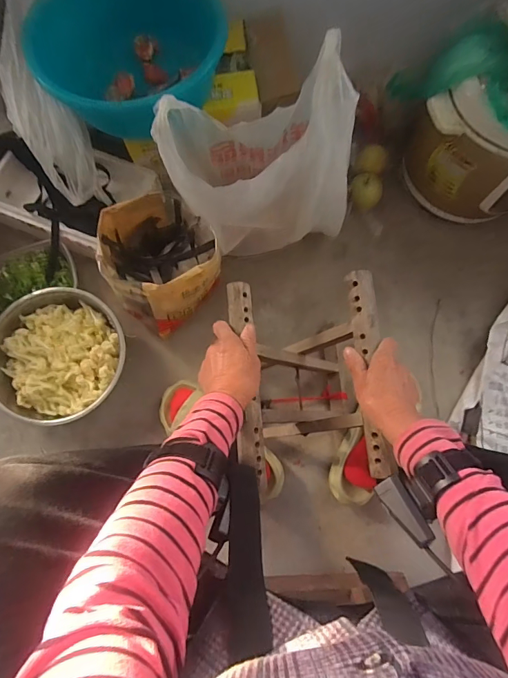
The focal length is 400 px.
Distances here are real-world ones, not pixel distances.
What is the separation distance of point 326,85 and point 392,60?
43.5 cm

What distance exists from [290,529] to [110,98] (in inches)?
32.85

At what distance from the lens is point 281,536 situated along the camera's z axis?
0.745 meters

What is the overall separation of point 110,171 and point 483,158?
2.383ft

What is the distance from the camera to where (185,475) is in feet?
1.163

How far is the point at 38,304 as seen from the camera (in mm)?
745

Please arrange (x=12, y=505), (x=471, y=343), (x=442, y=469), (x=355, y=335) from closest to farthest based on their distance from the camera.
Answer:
(x=12, y=505)
(x=442, y=469)
(x=355, y=335)
(x=471, y=343)

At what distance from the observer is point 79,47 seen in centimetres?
67.2

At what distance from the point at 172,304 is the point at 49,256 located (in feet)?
0.985

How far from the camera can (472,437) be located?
0.751 metres

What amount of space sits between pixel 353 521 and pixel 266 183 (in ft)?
1.971

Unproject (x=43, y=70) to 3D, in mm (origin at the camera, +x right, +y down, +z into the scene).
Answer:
(-328, -417, 619)

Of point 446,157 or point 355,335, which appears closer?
point 355,335

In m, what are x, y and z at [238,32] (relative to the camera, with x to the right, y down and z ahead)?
(-0.029, -0.578, 0.747)

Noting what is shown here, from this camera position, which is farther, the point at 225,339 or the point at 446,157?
the point at 446,157

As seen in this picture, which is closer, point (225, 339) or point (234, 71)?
point (225, 339)

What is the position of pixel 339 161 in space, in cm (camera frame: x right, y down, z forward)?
(12.8, -26.4, 59.0)

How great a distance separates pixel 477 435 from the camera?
75.4 centimetres

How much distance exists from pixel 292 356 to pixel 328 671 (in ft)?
1.516

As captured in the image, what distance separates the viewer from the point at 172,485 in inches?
13.43

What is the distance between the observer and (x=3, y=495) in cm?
34.8

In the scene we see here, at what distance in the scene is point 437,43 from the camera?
76.3cm

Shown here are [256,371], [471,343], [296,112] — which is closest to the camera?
[256,371]
